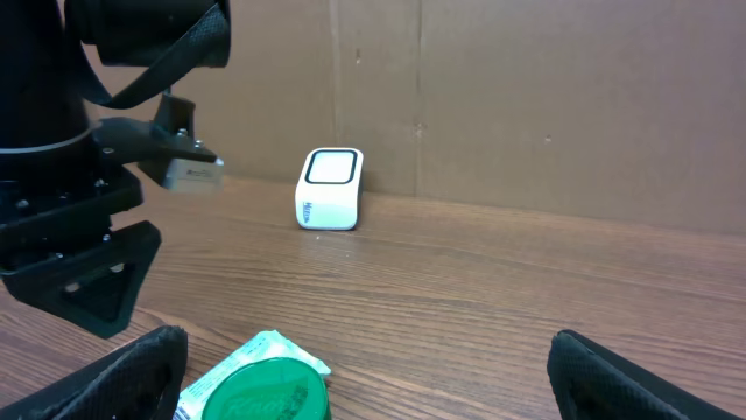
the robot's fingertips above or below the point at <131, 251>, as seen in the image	below
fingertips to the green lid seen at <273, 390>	14.2cm
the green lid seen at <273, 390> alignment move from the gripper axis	5.4cm to the left, 10.7cm down
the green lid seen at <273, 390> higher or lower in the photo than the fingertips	lower
